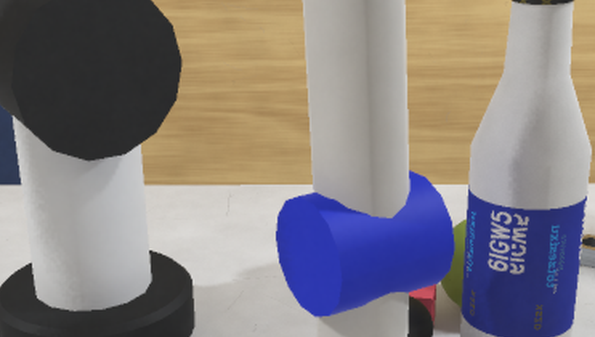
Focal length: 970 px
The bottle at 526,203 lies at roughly 50.0 cm from the camera.
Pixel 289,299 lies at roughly 66.0 cm from the camera.
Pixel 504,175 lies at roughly 50.1 cm from the camera.
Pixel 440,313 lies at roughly 63.9 cm from the camera.
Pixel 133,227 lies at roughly 57.6 cm from the camera.
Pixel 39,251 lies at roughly 57.0 cm from the camera.
